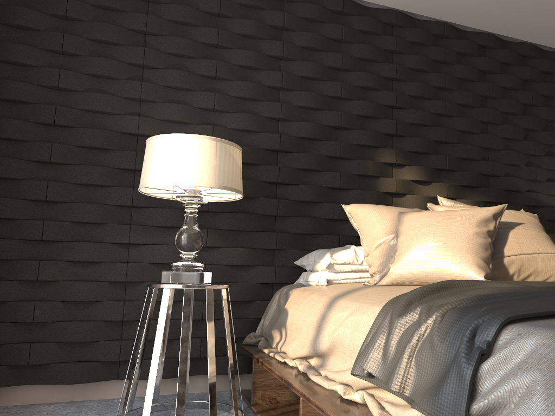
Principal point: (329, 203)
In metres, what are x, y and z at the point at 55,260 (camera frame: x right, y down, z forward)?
(-1.39, 0.29, 2.40)

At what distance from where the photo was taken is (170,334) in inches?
99.4

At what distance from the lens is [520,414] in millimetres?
856

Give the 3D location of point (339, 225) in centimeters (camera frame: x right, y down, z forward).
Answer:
(6, 14, 301)

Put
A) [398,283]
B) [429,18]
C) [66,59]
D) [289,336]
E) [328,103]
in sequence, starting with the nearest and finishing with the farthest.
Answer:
[398,283], [289,336], [66,59], [328,103], [429,18]

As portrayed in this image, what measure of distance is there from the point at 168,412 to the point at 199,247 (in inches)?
31.8

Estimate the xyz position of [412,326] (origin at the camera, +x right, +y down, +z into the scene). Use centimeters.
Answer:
(22, 34, 131)

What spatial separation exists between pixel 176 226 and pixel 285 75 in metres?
1.14

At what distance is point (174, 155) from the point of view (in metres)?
2.00

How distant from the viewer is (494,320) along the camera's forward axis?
3.45ft

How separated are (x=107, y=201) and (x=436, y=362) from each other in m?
2.02

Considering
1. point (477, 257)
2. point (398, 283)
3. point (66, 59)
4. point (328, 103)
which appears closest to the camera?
point (477, 257)

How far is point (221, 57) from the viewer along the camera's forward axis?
2.86 meters

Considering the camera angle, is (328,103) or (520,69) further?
(520,69)

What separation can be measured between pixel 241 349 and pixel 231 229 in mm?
664

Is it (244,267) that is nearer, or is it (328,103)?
(244,267)

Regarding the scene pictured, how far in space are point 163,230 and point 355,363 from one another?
1.57m

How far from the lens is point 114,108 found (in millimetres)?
2575

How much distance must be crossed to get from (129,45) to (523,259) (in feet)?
7.70

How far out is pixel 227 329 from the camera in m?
2.06

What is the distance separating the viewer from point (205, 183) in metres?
2.00

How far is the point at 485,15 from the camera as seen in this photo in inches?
134
